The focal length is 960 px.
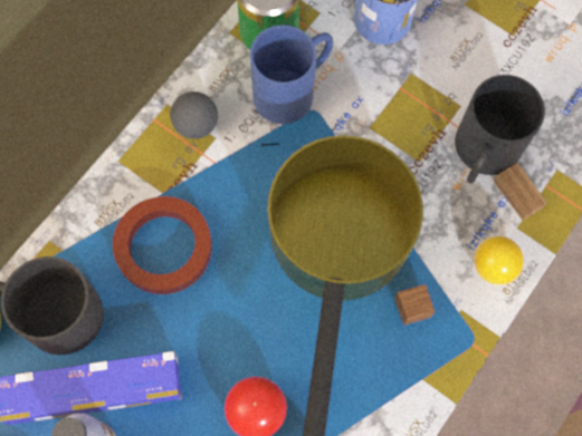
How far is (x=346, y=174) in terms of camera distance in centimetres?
114.7

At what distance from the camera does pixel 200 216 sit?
43.63 inches

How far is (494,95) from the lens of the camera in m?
1.126

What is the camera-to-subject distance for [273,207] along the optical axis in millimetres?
1084

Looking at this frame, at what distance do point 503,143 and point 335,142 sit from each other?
0.614 ft

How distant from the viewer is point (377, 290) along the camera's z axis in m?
1.101

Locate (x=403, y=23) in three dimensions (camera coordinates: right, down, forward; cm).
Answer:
(13.8, -23.8, 116.3)

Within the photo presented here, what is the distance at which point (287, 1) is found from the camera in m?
1.099

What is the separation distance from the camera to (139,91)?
185.8 centimetres

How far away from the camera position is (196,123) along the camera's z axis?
3.666ft

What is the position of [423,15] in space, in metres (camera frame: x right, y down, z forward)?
(0.171, -0.262, 1.220)

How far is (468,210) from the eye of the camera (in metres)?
1.140

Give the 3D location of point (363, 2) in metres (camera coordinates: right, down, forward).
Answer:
(0.087, -0.258, 1.135)
